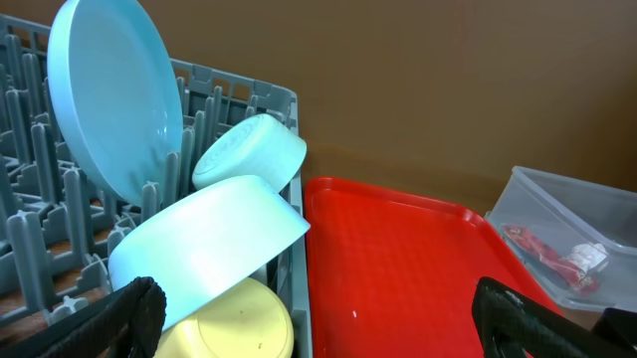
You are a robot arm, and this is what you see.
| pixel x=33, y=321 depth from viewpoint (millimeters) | 212 |
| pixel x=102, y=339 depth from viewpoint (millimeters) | 70 |
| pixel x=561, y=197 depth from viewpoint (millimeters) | 528 |
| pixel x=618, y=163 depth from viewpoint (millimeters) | 731 |
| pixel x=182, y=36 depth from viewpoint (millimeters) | 508 |
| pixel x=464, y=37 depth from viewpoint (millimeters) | 551 |
